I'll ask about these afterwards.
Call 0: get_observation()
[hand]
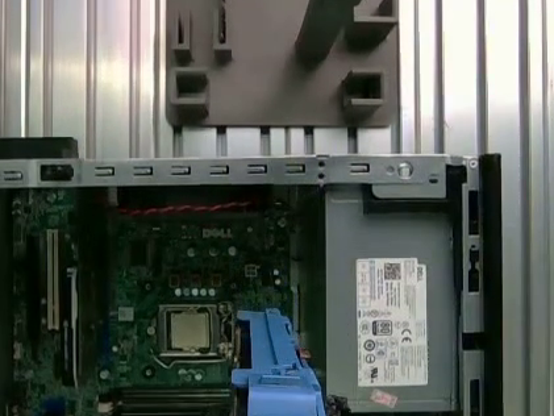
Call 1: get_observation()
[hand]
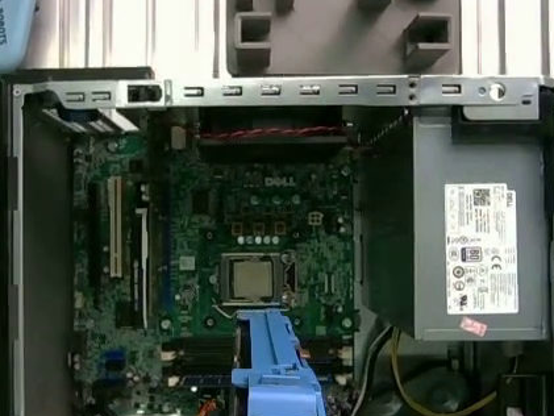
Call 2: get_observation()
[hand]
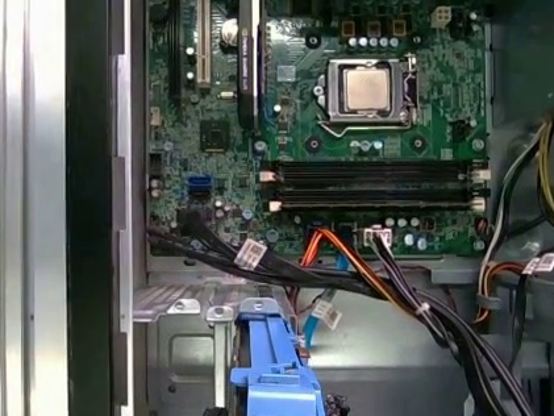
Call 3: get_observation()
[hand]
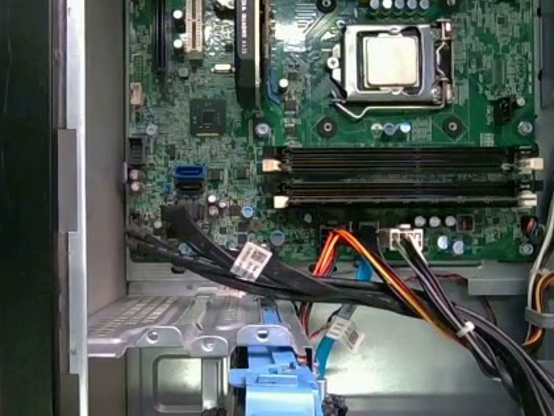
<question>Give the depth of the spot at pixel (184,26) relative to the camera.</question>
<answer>30.7 centimetres</answer>
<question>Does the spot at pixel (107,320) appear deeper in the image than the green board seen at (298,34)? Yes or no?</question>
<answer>no</answer>
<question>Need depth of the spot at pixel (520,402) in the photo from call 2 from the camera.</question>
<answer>28.5 centimetres</answer>
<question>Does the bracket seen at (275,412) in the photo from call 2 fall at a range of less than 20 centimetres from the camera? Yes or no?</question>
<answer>yes</answer>
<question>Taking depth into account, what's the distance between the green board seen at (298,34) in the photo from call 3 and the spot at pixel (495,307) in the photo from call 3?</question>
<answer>20.7 centimetres</answer>
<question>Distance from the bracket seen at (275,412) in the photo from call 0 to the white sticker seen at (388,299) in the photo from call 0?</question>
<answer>20.2 centimetres</answer>
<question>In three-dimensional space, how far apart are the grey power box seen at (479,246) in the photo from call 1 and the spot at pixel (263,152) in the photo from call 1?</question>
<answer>14.5 centimetres</answer>
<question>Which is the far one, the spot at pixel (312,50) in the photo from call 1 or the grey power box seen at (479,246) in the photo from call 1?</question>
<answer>the spot at pixel (312,50) in the photo from call 1</answer>
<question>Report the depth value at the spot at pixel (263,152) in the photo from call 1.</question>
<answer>34.5 centimetres</answer>
